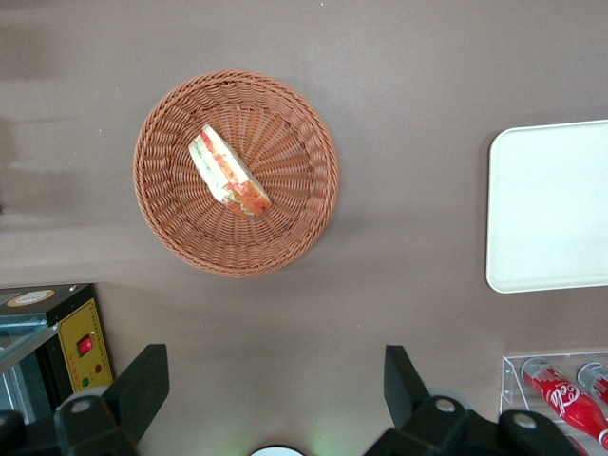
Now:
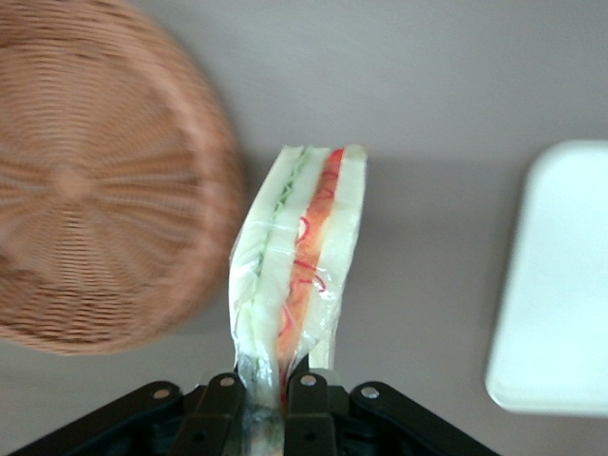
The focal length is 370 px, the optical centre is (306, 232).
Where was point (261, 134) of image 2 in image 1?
[342, 141]
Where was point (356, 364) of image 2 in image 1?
[406, 277]
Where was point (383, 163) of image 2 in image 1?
[409, 151]
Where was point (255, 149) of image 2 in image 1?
[338, 150]
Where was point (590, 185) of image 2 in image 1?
[524, 150]
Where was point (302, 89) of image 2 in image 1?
[362, 115]
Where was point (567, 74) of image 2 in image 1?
[500, 94]
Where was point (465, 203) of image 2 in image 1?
[457, 168]
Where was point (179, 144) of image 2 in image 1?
[299, 151]
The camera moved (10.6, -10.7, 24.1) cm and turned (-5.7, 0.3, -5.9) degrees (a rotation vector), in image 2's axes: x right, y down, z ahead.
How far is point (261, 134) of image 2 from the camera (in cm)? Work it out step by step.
In image 1: (342, 141)
Lens distortion: small
Without the rotation = (342, 141) rotated by (5.7, -0.3, 5.9) degrees = (352, 105)
Disparity in x = 352 - 261 = 91 px
Pixels from centre = 352 - 306 = 46 px
Depth = (focal length * move right - pixels from centre * move ahead) / disparity = (370 * 10.6 - 46 * 24.1) / 91 = (3922 - 1108.6) / 91 = 2813.4 / 91 = 30.9 cm
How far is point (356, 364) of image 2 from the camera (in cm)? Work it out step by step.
In image 1: (406, 277)
Lens distortion: small
Without the rotation = (406, 277) rotated by (5.7, -0.3, 5.9) degrees = (400, 250)
Disparity in y = 250 - 364 = -114 px
Pixels from centre = 250 - 232 = 18 px
Depth = (focal length * move down - pixels from centre * move ahead) / disparity = (370 * (-10.7) - 18 * 24.1) / (-114) = (-3959 - 433.8) / (-114) = -4392.8 / (-114) = 38.5 cm
